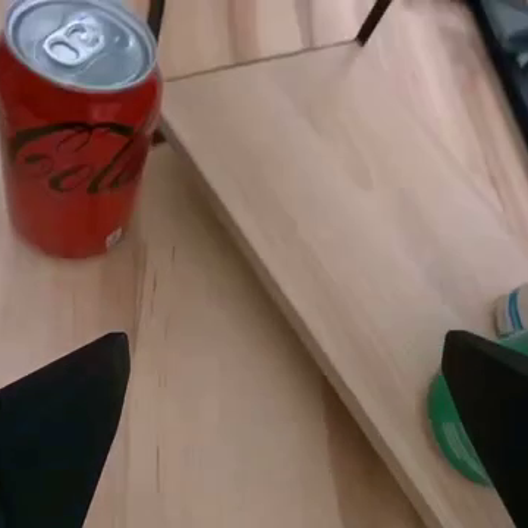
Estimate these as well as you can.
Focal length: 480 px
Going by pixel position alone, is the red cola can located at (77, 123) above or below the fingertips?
In the image, the red cola can located at (77, 123) is above the fingertips.
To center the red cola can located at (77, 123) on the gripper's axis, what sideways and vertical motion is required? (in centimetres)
To center the red cola can located at (77, 123) on the tool axis, the gripper moves 7.4 cm to the left and 4.3 cm up.
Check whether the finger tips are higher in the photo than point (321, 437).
Yes.
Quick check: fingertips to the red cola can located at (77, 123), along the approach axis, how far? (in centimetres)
The red cola can located at (77, 123) is 8.8 cm ahead.
